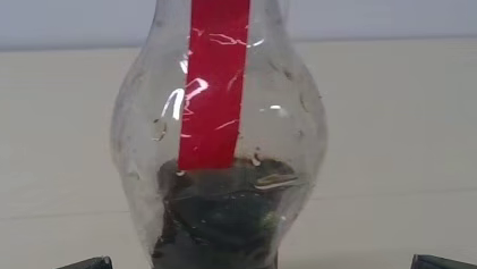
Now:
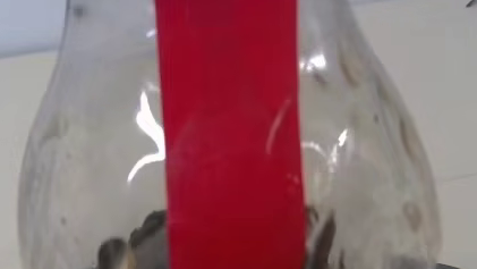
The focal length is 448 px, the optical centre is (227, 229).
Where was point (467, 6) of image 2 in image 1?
out of view
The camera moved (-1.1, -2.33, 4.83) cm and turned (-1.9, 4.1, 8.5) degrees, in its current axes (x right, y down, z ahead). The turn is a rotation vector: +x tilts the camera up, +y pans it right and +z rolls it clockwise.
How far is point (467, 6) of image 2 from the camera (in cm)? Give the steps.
Same point in image 1: out of view, so can't triangulate
Estimated depth ≈ 44.3 cm
